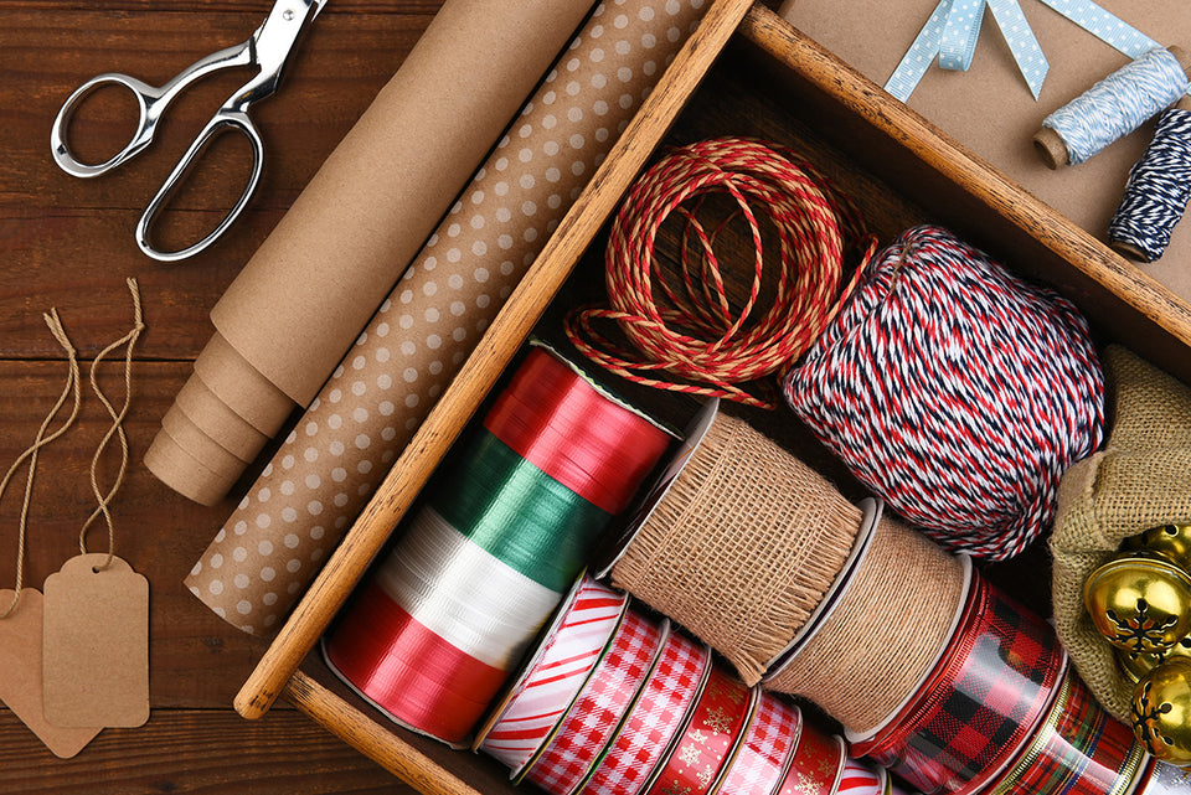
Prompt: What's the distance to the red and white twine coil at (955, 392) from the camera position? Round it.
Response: 0.37 m

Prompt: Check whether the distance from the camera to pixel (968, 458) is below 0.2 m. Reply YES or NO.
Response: NO

